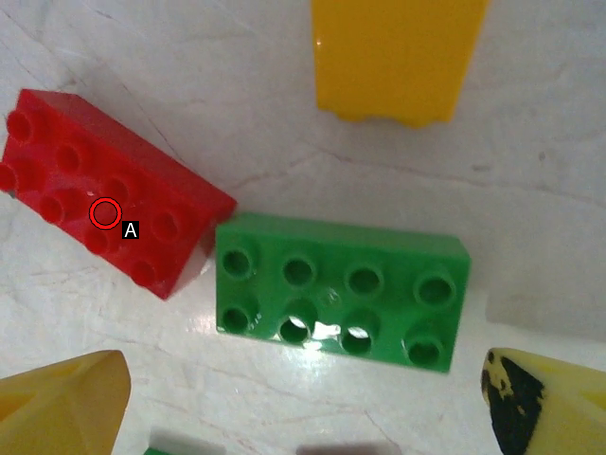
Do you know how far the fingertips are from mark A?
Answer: approximately 7.0 centimetres
